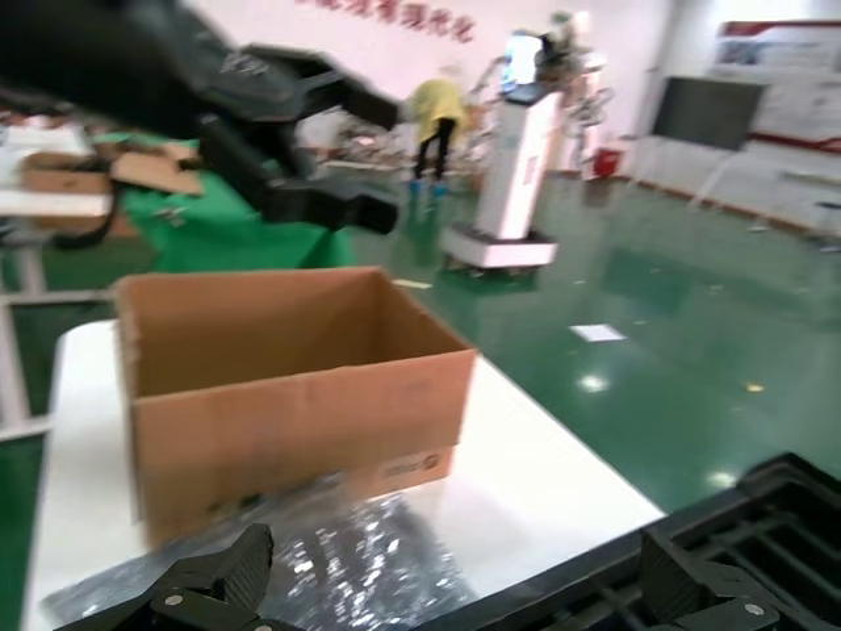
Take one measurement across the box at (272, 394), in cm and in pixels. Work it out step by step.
True size ≈ 30.3 cm
Edges: (130, 411), (471, 371)
Apparent size = √((471 − 130)² + (411 − 371)²) = 343 px
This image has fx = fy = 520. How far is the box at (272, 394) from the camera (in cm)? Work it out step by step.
Depth = focal length × true size / apparent size = 520 × 30.3 / 343 = 45.9 cm
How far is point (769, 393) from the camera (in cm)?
258.7
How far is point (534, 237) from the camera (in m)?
3.522
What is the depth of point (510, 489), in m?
0.593
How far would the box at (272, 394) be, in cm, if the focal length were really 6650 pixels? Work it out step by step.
Depth = focal length × true size / apparent size = 6650 × 30.3 / 343 = 587.4 cm
